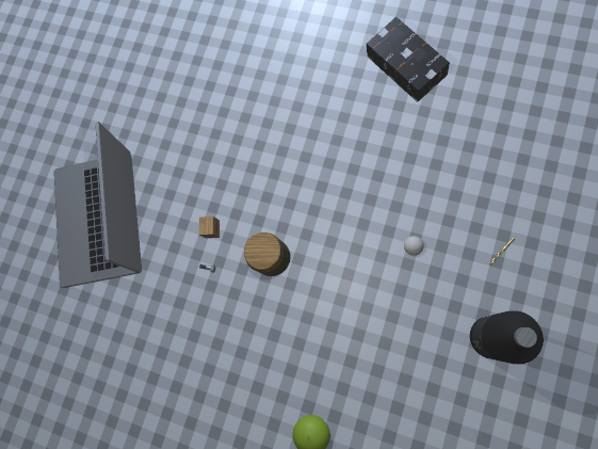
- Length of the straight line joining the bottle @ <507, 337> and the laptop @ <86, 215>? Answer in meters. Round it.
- 1.0 metres
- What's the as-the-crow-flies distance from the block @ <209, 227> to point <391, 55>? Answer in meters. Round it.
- 0.6 metres
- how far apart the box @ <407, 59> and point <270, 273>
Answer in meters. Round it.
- 0.6 metres
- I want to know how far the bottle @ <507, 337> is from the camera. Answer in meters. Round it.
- 0.9 metres
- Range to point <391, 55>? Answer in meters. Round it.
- 1.2 metres
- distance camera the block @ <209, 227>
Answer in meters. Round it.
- 1.2 metres
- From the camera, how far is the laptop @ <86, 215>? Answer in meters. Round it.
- 1.3 metres
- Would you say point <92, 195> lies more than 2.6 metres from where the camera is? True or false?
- False
